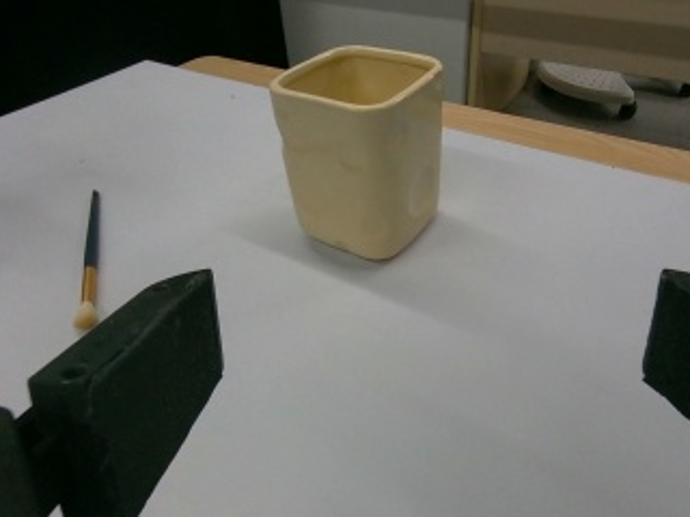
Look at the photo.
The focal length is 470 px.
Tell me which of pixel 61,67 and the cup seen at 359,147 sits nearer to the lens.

The cup seen at 359,147

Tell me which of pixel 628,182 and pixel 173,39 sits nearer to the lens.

Pixel 628,182

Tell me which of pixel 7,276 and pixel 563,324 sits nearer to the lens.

Pixel 563,324

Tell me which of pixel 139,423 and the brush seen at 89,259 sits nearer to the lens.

Pixel 139,423

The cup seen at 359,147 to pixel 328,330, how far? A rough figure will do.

About 0.10 meters

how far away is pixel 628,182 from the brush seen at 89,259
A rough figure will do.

About 0.40 meters

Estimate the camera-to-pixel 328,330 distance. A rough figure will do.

About 0.27 meters

